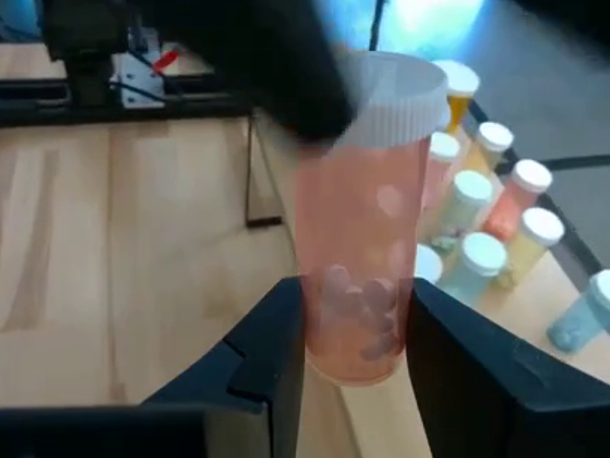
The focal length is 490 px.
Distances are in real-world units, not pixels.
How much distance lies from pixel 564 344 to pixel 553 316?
24 mm

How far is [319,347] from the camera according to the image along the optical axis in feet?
0.33

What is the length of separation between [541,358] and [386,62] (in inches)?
2.03

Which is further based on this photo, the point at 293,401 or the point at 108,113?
the point at 108,113

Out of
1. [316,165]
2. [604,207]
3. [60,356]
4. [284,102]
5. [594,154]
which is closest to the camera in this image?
[284,102]

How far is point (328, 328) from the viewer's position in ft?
0.31

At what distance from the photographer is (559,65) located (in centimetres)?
263.4

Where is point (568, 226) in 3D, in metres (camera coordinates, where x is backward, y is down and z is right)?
(-1.810, -0.009, 1.001)

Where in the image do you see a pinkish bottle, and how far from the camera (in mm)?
(361, 247), 84 mm

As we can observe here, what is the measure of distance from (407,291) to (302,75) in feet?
0.18

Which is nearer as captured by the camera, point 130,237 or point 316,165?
point 316,165

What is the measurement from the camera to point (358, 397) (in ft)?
0.91

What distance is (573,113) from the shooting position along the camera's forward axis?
234.2 centimetres

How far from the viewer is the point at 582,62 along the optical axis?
8.860ft

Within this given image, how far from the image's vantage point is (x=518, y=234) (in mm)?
312

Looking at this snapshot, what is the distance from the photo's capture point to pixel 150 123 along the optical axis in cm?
62.5

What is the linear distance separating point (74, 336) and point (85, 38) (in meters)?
0.32

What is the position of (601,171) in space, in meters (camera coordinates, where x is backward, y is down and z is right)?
(-2.059, -0.250, 1.289)
